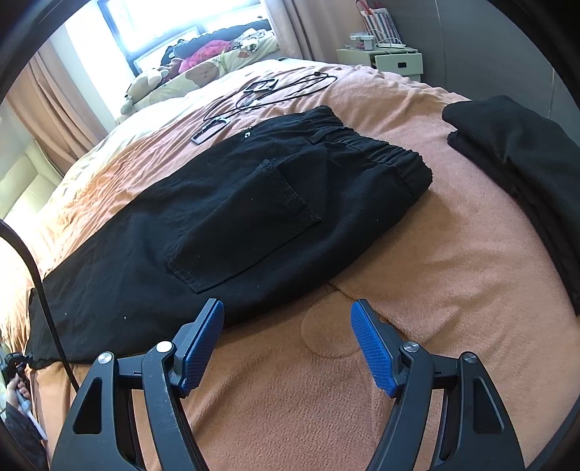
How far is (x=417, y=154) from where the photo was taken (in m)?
0.169

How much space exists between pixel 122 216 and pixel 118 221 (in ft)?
0.035

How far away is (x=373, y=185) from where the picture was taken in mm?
160

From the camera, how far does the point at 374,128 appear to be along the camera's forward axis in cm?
25.8

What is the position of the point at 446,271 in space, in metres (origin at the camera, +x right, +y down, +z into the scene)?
(0.114, 0.018, 0.136)

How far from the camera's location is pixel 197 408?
12.2 centimetres

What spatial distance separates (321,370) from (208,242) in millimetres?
126

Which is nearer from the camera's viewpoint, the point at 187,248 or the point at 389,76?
the point at 187,248

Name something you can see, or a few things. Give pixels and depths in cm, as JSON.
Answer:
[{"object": "orange blanket", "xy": [435, 272], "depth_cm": 13.8}, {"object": "nightstand", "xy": [384, 60], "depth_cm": 88.4}]

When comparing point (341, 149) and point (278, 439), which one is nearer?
point (278, 439)

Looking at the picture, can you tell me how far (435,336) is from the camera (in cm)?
11.3

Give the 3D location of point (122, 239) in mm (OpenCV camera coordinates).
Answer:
(-232, -10, 263)

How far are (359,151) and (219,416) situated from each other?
0.769ft

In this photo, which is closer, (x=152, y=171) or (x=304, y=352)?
(x=304, y=352)

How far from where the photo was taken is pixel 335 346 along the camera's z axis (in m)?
0.133

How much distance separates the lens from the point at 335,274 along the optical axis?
0.156m

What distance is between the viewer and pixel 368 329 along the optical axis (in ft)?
0.298

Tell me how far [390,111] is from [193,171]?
0.961 feet
